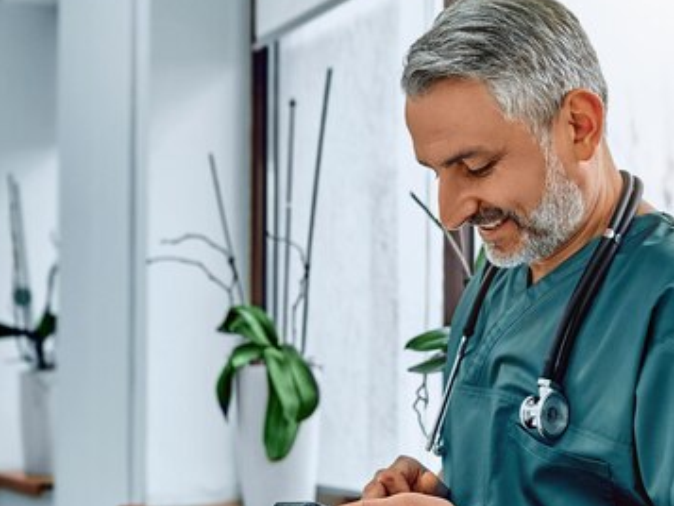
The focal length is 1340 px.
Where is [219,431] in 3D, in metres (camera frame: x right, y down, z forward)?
(-0.25, 0.38, 2.88)

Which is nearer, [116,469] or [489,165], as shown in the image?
[489,165]

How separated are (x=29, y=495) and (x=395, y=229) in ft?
5.30

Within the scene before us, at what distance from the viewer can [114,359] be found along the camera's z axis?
9.66ft

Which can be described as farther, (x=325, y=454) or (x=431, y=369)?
(x=325, y=454)

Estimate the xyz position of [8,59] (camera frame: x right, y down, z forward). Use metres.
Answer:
(-1.00, -0.59, 4.08)

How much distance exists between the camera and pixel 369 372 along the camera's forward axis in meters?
2.58

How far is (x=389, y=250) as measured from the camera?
2526mm

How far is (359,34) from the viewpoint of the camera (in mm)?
2662

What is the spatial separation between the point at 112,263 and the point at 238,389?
2.04 ft

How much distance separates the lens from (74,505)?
312cm

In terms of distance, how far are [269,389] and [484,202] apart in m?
1.21

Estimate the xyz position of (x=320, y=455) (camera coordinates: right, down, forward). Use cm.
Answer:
(-3, 41, 272)

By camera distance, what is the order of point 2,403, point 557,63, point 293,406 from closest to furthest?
1. point 557,63
2. point 293,406
3. point 2,403

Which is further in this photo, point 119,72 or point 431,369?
point 119,72

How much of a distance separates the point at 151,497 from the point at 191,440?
0.15m

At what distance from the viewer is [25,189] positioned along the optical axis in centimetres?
408

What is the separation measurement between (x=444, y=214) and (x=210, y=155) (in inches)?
64.4

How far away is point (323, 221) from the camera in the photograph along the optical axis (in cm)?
276

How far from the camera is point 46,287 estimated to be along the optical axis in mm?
4093

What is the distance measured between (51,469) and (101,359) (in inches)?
30.3

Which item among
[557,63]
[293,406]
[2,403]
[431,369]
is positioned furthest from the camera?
[2,403]

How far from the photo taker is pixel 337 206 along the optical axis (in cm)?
272
